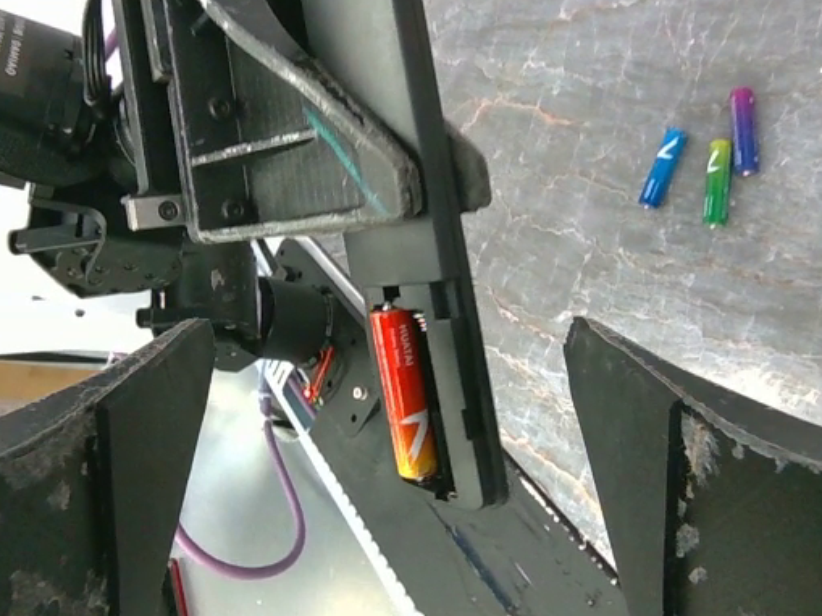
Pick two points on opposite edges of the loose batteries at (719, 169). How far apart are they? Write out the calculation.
Physical size: about 4.4 cm
Endpoints: (714, 225), (722, 138)
Size in the image = sqrt((722 - 714)^2 + (225 - 138)^2) = 87 px
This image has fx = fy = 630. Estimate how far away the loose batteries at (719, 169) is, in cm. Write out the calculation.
Distance from the camera = focal length * physical size / size in the image = 630 * 4.4 / 87 = 31.9 cm
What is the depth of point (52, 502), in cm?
7.9
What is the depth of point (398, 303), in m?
0.154
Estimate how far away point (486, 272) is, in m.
0.411
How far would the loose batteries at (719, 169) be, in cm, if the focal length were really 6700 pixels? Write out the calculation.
Distance from the camera = focal length * physical size / size in the image = 6700 * 4.4 / 87 = 338.9 cm
